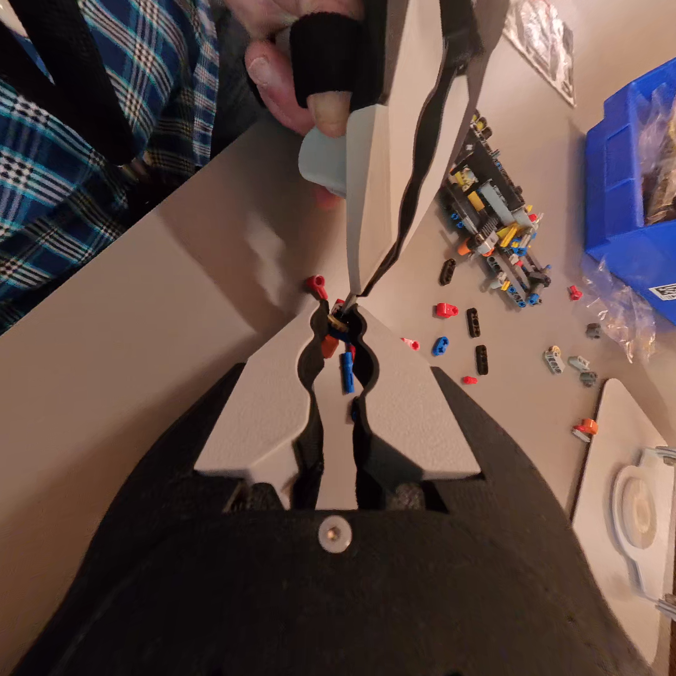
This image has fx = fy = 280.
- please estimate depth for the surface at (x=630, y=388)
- 32.8 cm.
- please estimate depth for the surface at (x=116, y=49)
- 10.4 cm.
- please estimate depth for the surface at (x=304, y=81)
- 10.7 cm.
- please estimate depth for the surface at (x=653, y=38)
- 61.7 cm.
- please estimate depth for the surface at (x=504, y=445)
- 7.0 cm.
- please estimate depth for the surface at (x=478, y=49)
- 12.1 cm.
